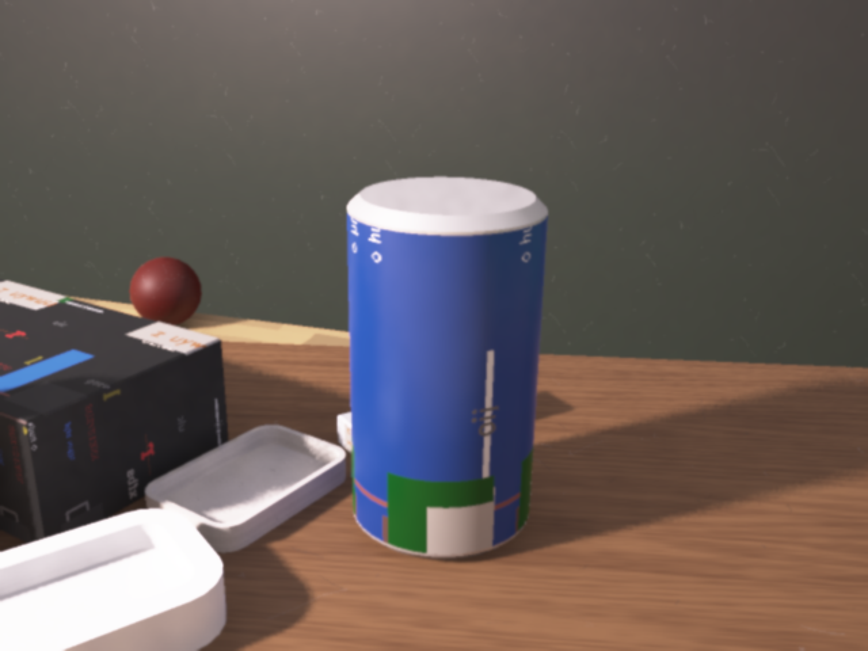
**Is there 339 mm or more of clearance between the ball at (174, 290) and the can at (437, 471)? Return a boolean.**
False

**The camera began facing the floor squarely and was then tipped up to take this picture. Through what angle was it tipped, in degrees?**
Around 69 degrees

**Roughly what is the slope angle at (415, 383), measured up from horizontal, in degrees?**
Around 90 degrees

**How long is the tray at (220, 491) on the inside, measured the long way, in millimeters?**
Around 65 mm

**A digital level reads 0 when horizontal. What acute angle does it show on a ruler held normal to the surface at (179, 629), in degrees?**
Around 0 degrees

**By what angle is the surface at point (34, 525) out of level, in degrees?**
Around 90 degrees

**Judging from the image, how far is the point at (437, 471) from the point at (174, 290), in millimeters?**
Around 260 mm

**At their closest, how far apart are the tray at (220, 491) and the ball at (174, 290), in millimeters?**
Around 150 mm

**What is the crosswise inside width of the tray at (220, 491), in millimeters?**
Around 43 mm

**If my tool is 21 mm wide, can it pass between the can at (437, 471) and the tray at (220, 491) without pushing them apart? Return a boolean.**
False

